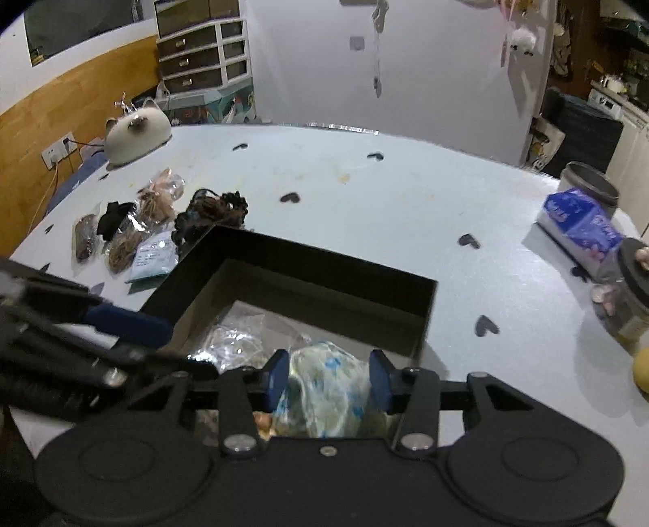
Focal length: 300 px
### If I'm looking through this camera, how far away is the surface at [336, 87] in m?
Somewhere near 1.021 m.

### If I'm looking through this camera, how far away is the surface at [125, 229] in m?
Somewhere near 0.344 m.

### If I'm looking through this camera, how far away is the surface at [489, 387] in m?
Somewhere near 0.077 m.

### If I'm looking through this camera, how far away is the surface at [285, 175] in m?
Somewhere near 0.439 m.

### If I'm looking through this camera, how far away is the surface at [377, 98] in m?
Somewhere near 0.996 m.

